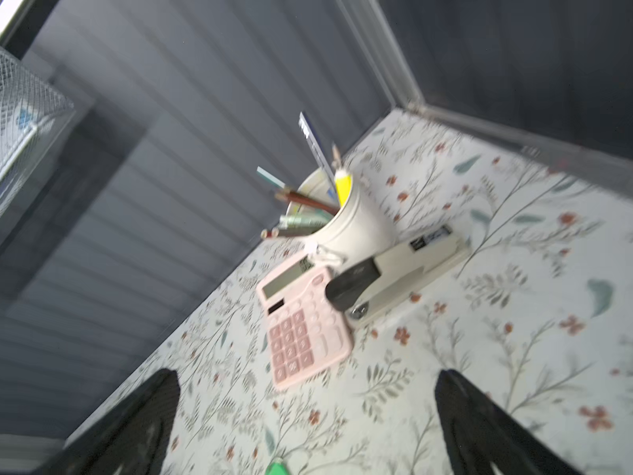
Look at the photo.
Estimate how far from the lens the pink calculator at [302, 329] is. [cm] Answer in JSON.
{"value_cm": 33.8}
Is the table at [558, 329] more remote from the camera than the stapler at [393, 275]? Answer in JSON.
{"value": false}
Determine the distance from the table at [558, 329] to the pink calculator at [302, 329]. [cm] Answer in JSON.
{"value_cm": 24.2}
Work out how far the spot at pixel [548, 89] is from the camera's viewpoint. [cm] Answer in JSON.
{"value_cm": 26.6}
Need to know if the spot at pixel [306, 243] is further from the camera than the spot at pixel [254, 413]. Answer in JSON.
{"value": false}
